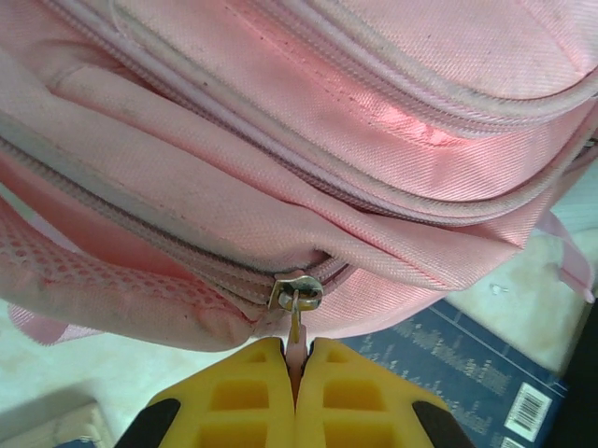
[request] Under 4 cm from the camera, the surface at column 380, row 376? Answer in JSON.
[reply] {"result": false}
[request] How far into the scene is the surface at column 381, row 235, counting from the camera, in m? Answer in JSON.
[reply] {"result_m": 0.084}
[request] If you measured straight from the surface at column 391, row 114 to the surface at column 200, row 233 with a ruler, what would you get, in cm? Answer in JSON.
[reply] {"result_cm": 5.1}
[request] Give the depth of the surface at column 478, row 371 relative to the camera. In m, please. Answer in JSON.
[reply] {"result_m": 0.245}
